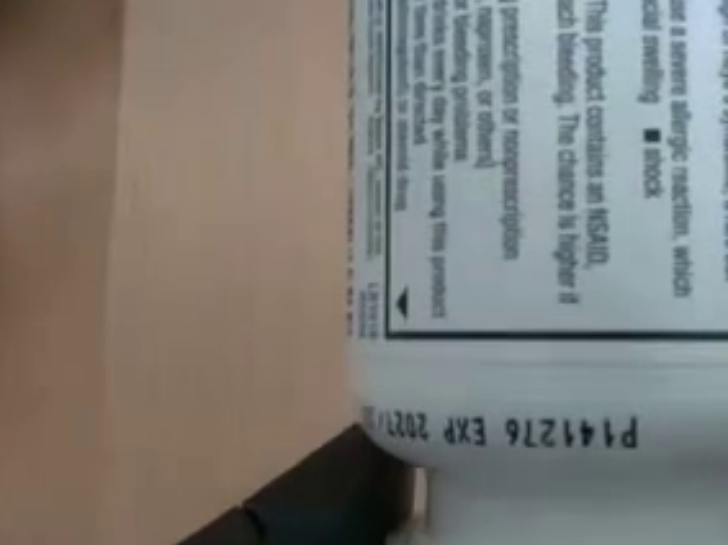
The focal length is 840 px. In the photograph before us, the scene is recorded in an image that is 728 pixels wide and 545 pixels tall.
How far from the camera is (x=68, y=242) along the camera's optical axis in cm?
18.1

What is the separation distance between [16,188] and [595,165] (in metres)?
0.15

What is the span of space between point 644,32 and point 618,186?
1.4cm

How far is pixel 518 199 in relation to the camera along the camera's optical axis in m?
0.07

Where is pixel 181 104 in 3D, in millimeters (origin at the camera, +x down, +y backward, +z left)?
(-36, -184, 38)

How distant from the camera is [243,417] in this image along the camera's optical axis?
163mm

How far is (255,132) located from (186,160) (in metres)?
0.02

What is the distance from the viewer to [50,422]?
17.2cm

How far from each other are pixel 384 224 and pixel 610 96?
0.02m

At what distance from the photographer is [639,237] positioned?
68mm

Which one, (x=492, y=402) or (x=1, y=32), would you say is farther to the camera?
(x=1, y=32)

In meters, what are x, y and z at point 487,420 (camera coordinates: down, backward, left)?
(0.013, -0.070, -0.011)

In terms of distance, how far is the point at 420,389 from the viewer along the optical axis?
7.4cm

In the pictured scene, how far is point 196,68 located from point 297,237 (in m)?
0.05

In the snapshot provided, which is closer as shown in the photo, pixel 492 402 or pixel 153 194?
pixel 492 402

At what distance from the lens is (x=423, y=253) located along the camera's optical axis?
0.07m

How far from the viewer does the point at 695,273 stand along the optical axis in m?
0.07

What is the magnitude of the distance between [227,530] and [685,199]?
0.05m

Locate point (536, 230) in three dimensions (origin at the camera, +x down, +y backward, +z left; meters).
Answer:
(-0.004, -0.070, -0.015)

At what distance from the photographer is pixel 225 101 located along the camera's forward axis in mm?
182
